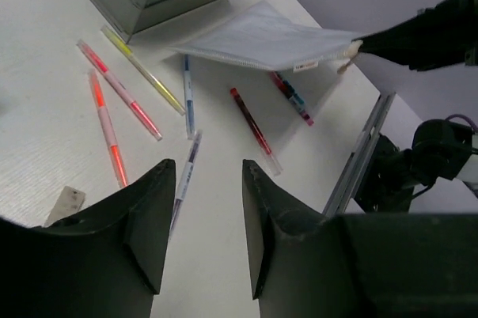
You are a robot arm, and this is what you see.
Q1. Does moving the red pen at pixel (273, 163) a short way to the left in the image take it farther from the orange pen at pixel (118, 165)?
A1. No

Q2. In which direction, rightward or leftward from the camera, would a sideways sweep of the blue pen at pixel (188, 92) bring it into contact with the red pen at pixel (273, 163)?
A2. Rightward

Q3. Suppose the orange pen at pixel (118, 165) gets flicked horizontally so it crosses the whole picture before leaving. Does it go left or right?
A3. Right

